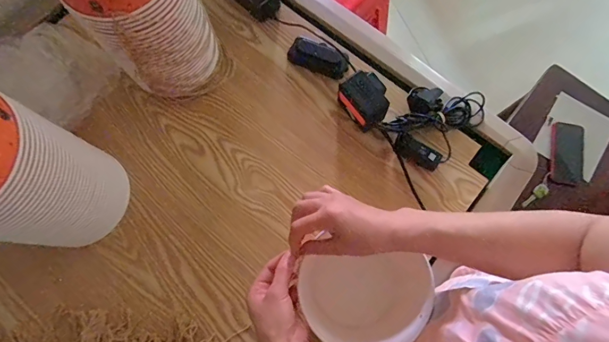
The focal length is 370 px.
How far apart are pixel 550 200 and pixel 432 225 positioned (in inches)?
28.25

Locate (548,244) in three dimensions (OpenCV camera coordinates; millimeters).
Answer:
(248, 74, 378)

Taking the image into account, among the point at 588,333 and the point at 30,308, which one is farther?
the point at 30,308

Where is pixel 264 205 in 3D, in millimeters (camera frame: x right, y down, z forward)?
(-65, 57, 610)

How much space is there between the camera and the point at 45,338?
55.4cm

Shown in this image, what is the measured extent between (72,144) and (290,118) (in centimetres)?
33.8

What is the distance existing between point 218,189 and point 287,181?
11.6 centimetres

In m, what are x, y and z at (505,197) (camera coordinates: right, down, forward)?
(0.326, 0.043, 0.606)

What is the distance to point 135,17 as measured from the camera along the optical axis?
467mm

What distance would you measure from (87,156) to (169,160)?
12.1 centimetres

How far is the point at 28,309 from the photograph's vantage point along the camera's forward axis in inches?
22.60

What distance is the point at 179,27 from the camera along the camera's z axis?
53.3 cm

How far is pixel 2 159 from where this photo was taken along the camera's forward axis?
0.371 meters

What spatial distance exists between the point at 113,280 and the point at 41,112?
0.299 meters

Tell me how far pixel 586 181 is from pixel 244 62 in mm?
931

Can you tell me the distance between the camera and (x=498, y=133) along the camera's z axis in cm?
64.4

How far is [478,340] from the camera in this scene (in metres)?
0.317

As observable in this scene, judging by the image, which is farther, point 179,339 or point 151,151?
point 151,151

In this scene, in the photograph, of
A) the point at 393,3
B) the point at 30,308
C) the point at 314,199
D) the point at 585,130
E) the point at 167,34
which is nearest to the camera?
the point at 314,199

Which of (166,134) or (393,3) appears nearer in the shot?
(166,134)

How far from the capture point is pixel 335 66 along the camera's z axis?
662 mm

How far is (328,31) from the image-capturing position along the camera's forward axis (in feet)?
2.332

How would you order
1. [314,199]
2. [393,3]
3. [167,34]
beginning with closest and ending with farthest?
[314,199] → [167,34] → [393,3]
